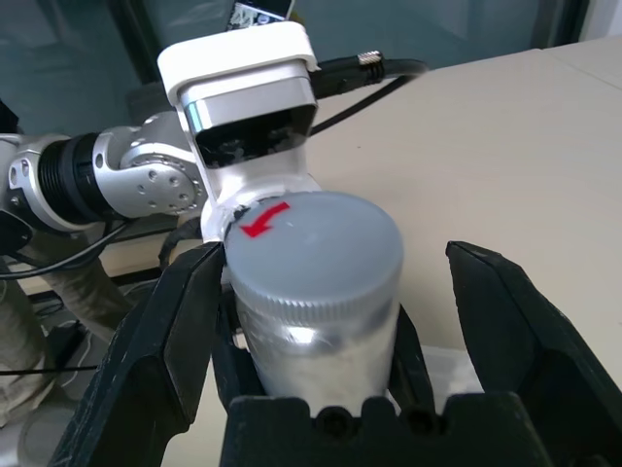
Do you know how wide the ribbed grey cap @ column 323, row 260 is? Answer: The ribbed grey cap @ column 323, row 260: about 0.048 meters.
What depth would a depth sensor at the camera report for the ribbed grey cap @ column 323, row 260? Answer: About 0.102 meters.
